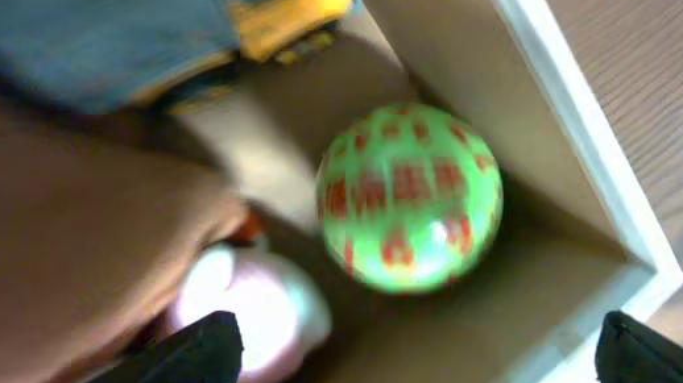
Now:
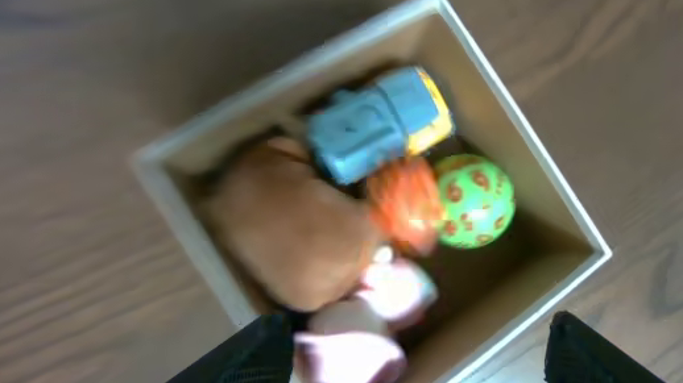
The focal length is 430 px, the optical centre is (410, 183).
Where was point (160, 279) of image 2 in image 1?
out of view
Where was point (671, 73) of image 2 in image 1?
out of view
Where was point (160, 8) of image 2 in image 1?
out of view
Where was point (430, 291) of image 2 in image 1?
[315, 319]
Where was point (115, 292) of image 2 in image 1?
out of view
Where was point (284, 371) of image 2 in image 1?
on the gripper
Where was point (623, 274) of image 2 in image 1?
hidden
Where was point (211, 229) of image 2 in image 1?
out of view
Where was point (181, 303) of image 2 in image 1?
out of view
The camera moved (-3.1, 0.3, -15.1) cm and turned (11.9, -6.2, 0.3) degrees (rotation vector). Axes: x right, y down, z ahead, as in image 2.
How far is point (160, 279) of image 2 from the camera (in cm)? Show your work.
Match in image 1: out of view, so can't triangulate
Estimated depth ~ 29.7 cm
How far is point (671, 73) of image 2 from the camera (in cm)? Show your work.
Match in image 1: out of view, so can't triangulate
Estimated depth ~ 39.3 cm
